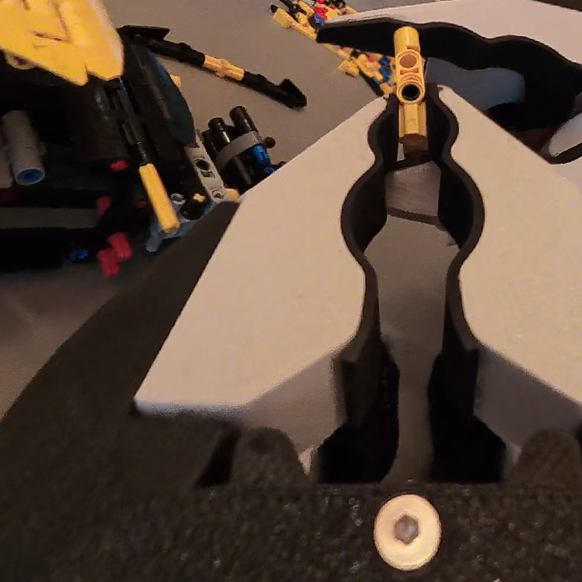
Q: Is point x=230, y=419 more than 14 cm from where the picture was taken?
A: No
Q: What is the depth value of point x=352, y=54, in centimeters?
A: 44.4 cm
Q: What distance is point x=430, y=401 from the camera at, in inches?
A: 10.0 in
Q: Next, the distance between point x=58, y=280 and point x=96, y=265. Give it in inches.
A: 0.5 in
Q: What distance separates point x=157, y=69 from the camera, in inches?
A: 8.4 in
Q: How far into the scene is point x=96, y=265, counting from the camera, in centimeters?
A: 20.8 cm
